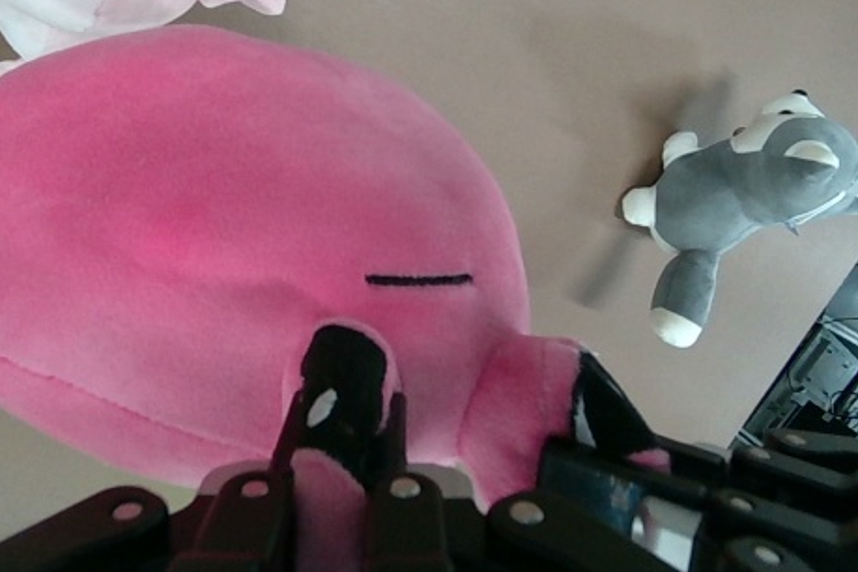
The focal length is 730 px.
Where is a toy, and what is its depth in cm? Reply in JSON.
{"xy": [159, 210], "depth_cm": 17.8}
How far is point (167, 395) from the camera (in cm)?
16.7
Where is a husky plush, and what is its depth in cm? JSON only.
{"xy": [787, 171], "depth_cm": 61.8}
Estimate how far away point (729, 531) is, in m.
0.15
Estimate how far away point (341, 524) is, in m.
0.11
